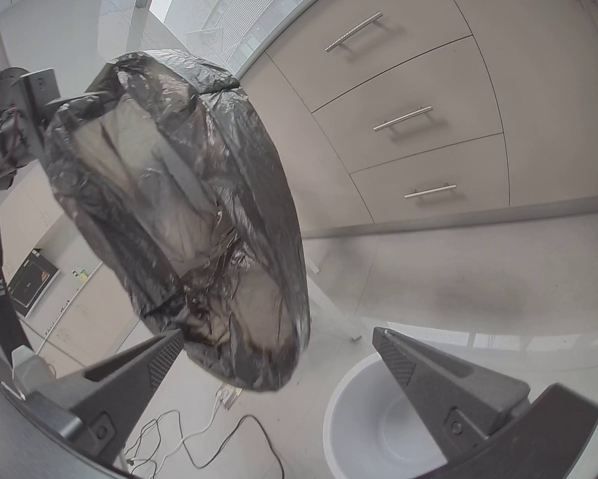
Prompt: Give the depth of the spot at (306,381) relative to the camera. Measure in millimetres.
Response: About 558 mm from the camera.

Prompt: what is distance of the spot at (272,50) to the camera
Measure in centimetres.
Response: Close to 40.0 cm.

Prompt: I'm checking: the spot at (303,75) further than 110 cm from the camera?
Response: No.

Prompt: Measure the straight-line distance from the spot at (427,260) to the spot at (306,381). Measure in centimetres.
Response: About 55.0 cm apart.

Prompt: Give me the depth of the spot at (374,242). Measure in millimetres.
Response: It's roughly 829 mm from the lens.

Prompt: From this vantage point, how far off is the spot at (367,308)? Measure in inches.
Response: Roughly 25.2 in.

